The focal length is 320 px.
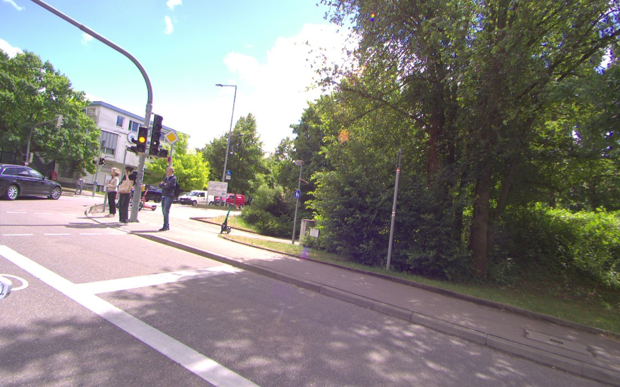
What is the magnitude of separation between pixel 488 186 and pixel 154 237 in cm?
922

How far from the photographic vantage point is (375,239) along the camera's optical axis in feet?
29.8

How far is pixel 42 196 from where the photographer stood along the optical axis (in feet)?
49.6

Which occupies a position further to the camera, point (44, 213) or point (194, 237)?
point (44, 213)

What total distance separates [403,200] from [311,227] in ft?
23.8

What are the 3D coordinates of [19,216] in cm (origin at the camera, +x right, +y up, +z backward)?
(-855, -41, -932)

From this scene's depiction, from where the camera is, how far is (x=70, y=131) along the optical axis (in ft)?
103

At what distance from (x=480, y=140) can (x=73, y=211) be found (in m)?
14.2

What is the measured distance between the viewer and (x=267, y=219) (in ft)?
67.6

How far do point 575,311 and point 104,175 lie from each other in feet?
157

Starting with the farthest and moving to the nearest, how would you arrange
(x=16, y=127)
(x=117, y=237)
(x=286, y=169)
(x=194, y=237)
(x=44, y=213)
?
(x=16, y=127) → (x=286, y=169) → (x=44, y=213) → (x=194, y=237) → (x=117, y=237)

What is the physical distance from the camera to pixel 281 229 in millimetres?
20747

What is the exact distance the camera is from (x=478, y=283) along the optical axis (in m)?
8.63

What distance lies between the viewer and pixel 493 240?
373 inches

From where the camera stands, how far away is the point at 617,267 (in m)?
9.61

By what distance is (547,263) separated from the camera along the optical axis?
33.7 ft

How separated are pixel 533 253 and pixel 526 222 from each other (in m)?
2.01

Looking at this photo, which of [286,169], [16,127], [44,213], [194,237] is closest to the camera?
[194,237]

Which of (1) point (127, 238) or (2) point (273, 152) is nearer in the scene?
(1) point (127, 238)

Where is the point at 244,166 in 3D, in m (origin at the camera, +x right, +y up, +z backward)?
(-5.71, 2.91, -27.17)

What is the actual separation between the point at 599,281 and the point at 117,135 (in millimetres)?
46489

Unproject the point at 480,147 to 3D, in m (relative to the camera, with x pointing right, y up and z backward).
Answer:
(4.77, 1.49, -8.99)

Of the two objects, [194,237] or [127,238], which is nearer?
[127,238]
